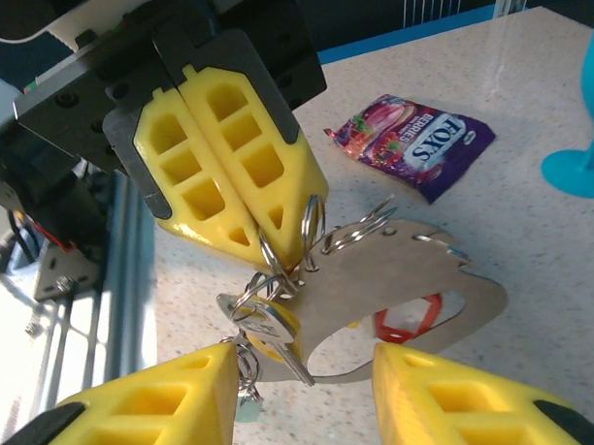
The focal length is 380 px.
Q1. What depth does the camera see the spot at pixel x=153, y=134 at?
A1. Roughly 11.4 cm.

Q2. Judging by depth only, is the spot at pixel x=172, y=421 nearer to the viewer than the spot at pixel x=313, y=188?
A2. Yes.

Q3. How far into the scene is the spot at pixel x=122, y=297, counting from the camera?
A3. Roughly 38.8 cm.

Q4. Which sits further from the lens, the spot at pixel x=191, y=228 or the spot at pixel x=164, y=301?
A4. The spot at pixel x=164, y=301.

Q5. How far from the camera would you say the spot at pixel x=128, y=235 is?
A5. Roughly 44.1 cm.

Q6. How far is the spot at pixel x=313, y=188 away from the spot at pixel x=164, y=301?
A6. Roughly 29.8 cm.

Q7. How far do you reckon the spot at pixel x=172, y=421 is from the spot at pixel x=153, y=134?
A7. Roughly 8.3 cm.

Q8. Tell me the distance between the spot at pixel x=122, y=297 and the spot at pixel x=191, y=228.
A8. Roughly 32.3 cm.

